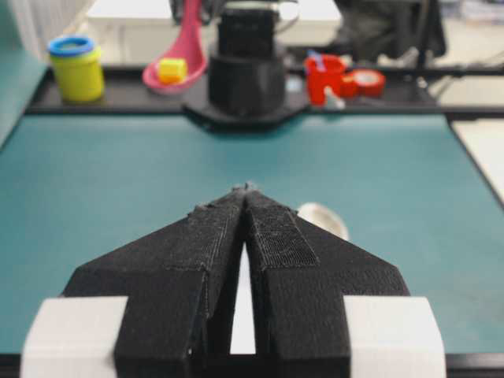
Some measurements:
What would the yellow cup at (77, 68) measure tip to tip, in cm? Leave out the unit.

10.1

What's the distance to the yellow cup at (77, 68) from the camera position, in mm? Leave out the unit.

708

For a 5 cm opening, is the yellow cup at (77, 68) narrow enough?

no

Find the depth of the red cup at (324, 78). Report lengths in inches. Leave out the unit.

30.0

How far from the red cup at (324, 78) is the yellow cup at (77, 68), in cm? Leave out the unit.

36.2

